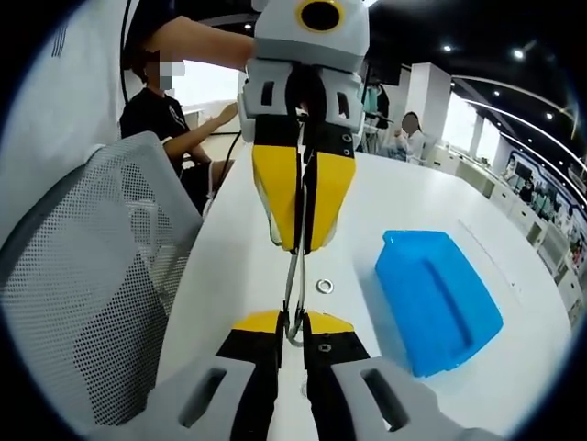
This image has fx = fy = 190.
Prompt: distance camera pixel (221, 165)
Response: 874 mm from the camera.

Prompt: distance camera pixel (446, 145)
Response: 2559 mm from the camera.

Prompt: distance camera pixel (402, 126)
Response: 1943 mm from the camera.

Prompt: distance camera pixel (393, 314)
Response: 175 mm from the camera.

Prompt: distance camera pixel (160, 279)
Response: 189 mm from the camera.

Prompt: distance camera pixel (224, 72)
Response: 2977 mm from the camera.

